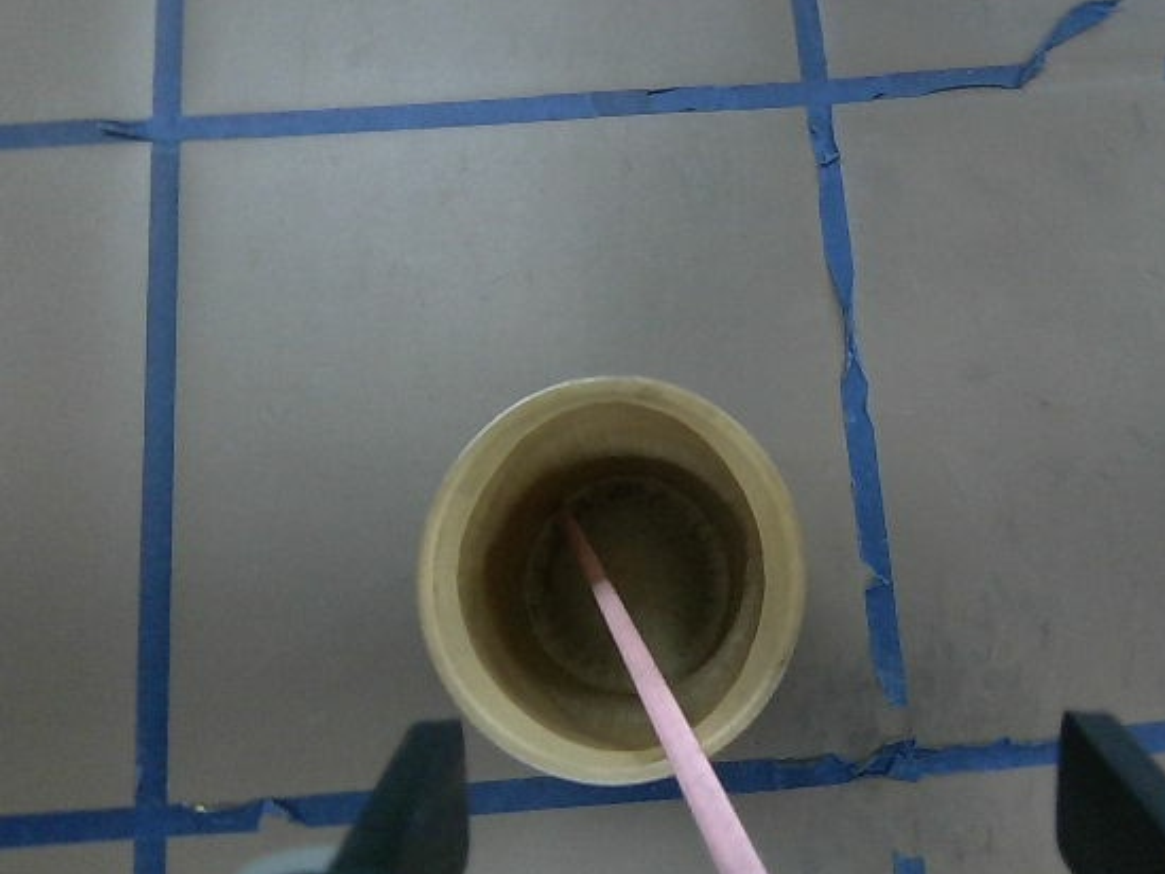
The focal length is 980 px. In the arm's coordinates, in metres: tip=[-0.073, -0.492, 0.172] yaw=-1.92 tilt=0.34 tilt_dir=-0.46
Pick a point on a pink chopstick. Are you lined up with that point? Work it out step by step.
Pink chopstick: pixel (637, 665)
Where the gripper would land: (736, 725)
Error right in the picture ~ -0.020 m
Error up in the picture ~ 0.012 m
Picture right, in the arm's axes = (cos(yaw), sin(yaw)) = (cos(-1.92), sin(-1.92)) = (-0.342, -0.940)
Picture up, in the arm's axes = (-sin(yaw), cos(yaw)) = (0.940, -0.342)
Move = error right * picture right + error up * picture up = -0.020 * (-0.342, -0.940) + 0.012 * (0.940, -0.342) = (0.018, 0.015) m
New position = tip + move = (-0.073, -0.492) + (0.018, 0.015) = (-0.055, -0.477) m
Length of the move = sqrt(0.018**2 + 0.015**2) = 0.023 m
Lined up (within 0.02 m)? 0.023 >= 0.02, so no
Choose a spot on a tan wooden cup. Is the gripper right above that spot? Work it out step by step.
Tan wooden cup: pixel (459, 599)
Where the gripper would land: (736, 725)
Error right in the picture ~ -0.059 m
Error up in the picture ~ 0.027 m
Picture right, in the arm's axes = (cos(yaw), sin(yaw)) = (cos(-1.92), sin(-1.92)) = (-0.342, -0.940)
Picture up, in the arm's axes = (-sin(yaw), cos(yaw)) = (0.940, -0.342)
Move = error right * picture right + error up * picture up = -0.059 * (-0.342, -0.940) + 0.027 * (0.940, -0.342) = (0.046, 0.046) m
New position = tip + move = (-0.073, -0.492) + (0.046, 0.046) = (-0.027, -0.446) m
Length of the move = sqrt(0.046**2 + 0.046**2) = 0.065 m
Lined up (within 0.02 m)? 0.065 >= 0.02, so no
